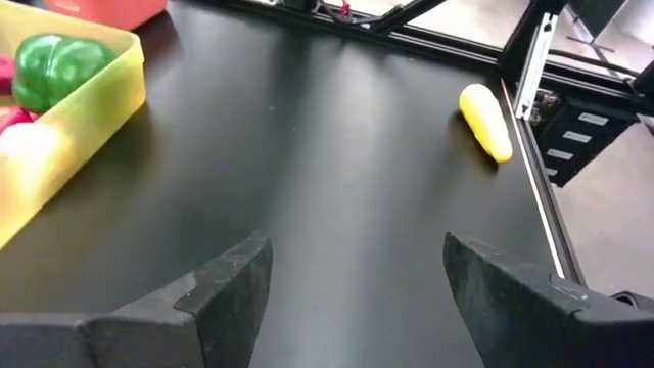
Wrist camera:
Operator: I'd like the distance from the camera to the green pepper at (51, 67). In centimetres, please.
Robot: 27.1
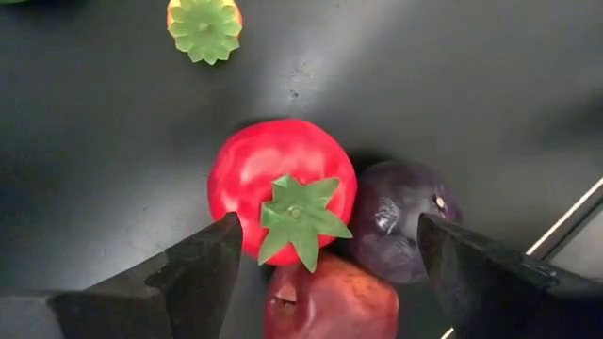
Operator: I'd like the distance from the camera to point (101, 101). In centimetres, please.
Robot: 15.4
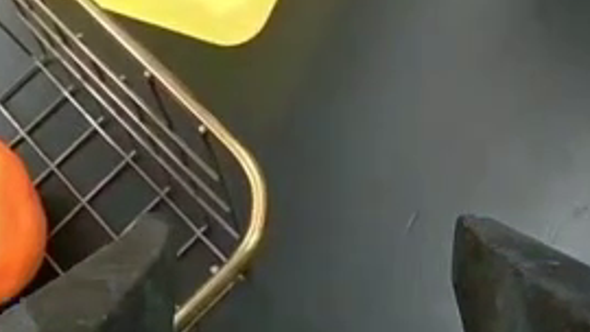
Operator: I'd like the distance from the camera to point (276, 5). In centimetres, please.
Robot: 34.7
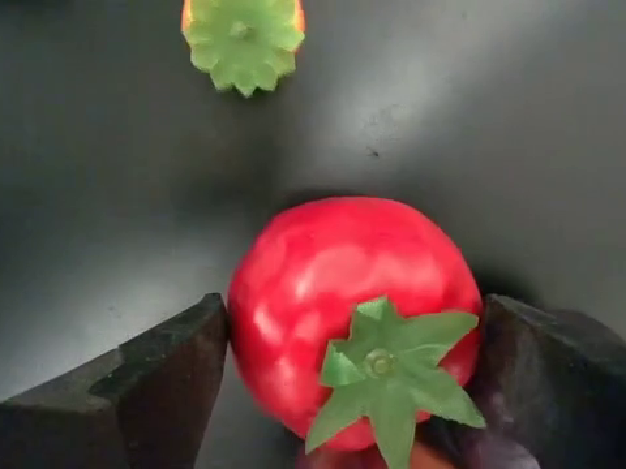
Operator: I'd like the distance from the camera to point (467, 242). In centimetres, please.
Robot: 15.4
